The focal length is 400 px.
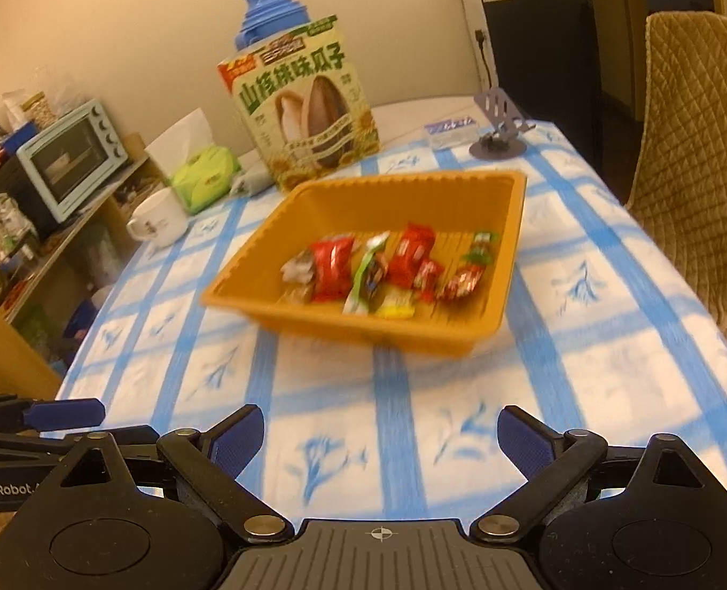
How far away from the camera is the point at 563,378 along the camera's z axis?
259 millimetres

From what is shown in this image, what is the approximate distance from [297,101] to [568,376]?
0.52 m

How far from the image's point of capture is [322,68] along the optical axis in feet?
1.74

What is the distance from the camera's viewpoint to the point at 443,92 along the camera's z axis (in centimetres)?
116.0

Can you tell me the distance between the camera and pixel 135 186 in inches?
50.30

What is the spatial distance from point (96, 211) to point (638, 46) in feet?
9.73

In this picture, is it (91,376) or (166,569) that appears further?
(91,376)

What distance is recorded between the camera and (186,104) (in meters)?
1.19

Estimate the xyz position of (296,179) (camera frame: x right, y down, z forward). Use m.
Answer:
(-0.109, -0.187, 0.624)

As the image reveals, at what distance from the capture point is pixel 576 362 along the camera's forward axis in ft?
0.87

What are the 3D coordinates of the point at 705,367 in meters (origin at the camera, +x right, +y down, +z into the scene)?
(0.258, 0.051, 0.216)

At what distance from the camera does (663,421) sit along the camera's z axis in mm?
205

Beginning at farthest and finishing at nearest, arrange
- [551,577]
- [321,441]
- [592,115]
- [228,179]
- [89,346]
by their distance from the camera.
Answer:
1. [592,115]
2. [228,179]
3. [89,346]
4. [321,441]
5. [551,577]

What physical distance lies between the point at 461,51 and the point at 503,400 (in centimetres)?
118.0

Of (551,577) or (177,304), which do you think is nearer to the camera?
(551,577)

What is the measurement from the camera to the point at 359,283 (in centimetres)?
35.4

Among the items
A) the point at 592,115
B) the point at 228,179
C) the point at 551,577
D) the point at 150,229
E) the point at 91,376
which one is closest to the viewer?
the point at 551,577

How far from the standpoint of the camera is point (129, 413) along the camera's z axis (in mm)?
374

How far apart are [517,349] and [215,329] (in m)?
0.32

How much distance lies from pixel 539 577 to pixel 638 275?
34.6 centimetres

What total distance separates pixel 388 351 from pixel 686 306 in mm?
267

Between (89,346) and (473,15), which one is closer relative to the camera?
(89,346)

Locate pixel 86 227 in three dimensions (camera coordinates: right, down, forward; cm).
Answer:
(-96.7, -24.7, 113.6)
